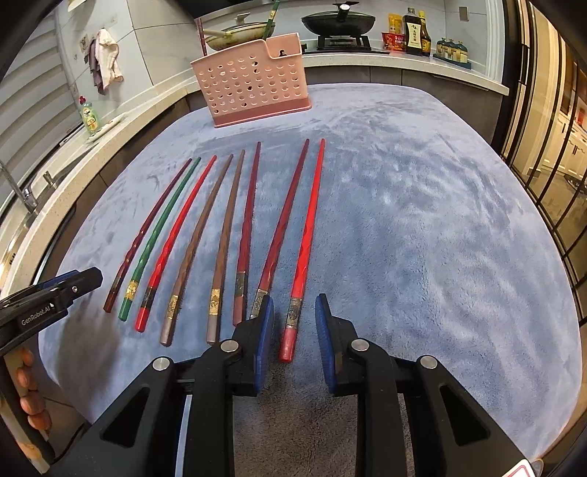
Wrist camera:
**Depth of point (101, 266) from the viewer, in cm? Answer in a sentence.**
From the lens, point (101, 266) is about 20.0 cm away.

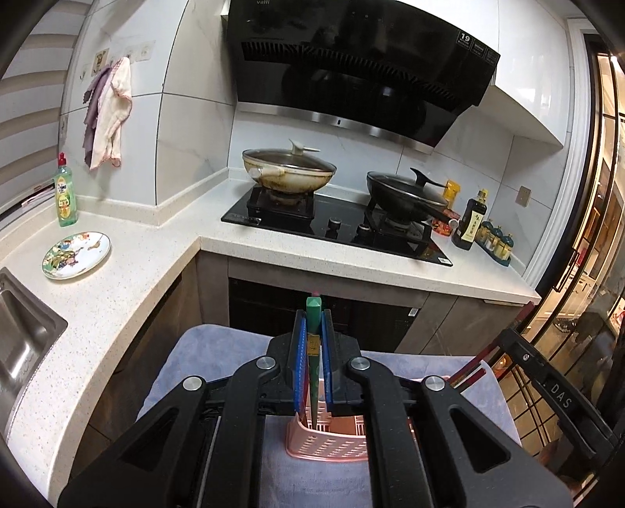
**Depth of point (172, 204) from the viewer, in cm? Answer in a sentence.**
From the lens, point (172, 204) is about 60.3 cm away.

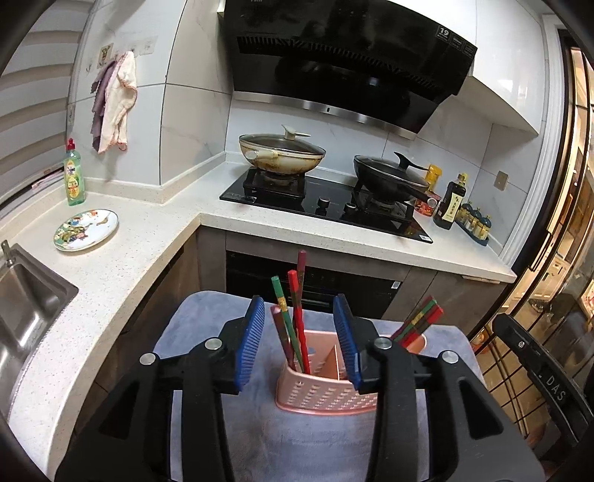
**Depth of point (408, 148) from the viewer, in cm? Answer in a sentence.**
From the lens, point (408, 148) is about 100.8 cm away.

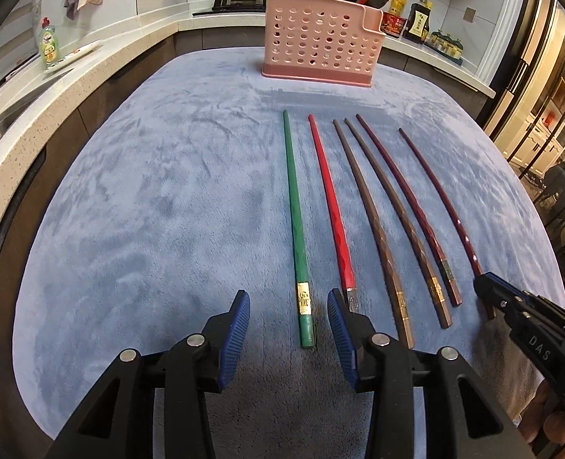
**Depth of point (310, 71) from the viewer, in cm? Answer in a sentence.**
From the lens, point (310, 71) is about 30.6 cm away.

